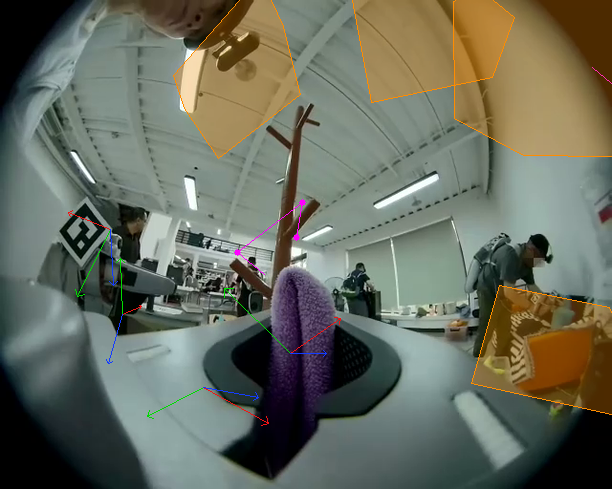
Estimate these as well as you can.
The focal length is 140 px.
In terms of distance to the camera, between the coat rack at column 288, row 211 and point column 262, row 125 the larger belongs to point column 262, row 125.
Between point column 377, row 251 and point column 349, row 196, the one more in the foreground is point column 349, row 196.
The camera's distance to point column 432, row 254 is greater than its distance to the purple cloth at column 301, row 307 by 2.65 m.
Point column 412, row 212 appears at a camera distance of 3.10 m.
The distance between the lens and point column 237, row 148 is 1.77 m.
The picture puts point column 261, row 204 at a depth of 3.15 m.
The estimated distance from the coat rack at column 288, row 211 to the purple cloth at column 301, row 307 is 0.24 m.
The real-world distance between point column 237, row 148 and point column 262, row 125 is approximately 0.67 m.
